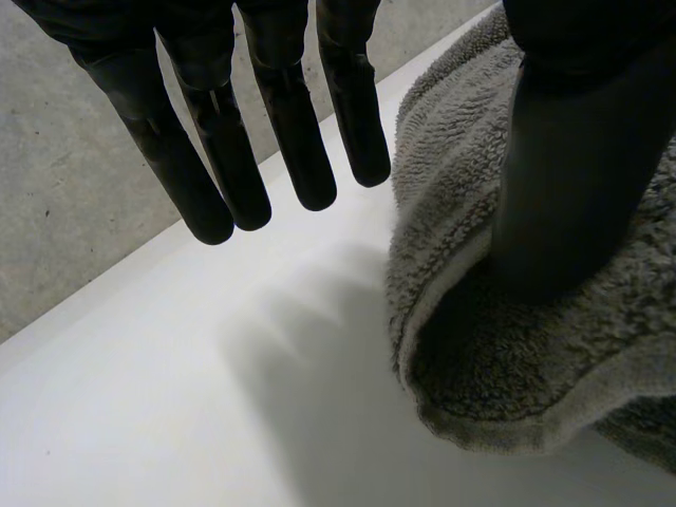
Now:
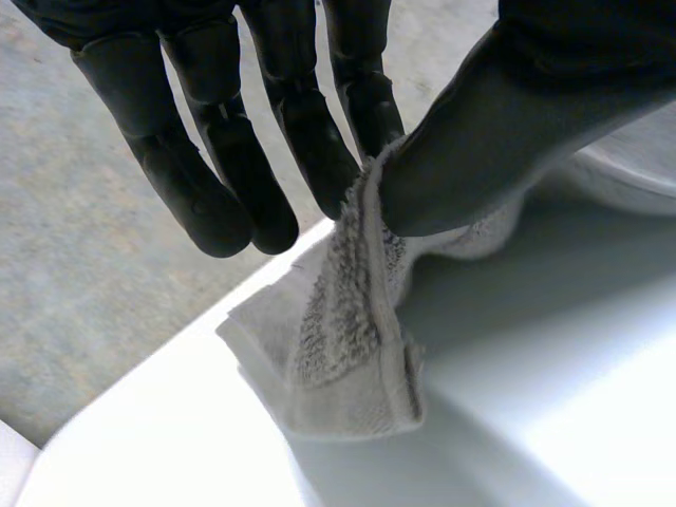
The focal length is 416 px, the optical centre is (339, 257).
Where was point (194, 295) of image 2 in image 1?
[32, 294]
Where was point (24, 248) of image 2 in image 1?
out of view
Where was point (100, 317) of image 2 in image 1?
out of view
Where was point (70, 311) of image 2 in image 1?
out of view
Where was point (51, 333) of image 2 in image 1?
out of view
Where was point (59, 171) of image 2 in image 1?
out of view
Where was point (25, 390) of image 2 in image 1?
out of view
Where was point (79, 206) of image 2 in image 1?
out of view
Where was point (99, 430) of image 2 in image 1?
out of view
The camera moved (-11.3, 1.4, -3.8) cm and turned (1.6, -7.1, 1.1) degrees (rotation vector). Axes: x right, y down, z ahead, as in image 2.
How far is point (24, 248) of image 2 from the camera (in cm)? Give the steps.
Match in image 1: out of view, so can't triangulate
Depth by eye ~ 51.8 cm
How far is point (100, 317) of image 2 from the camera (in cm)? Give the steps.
Match in image 1: out of view, so can't triangulate
Depth by eye ~ 56.3 cm
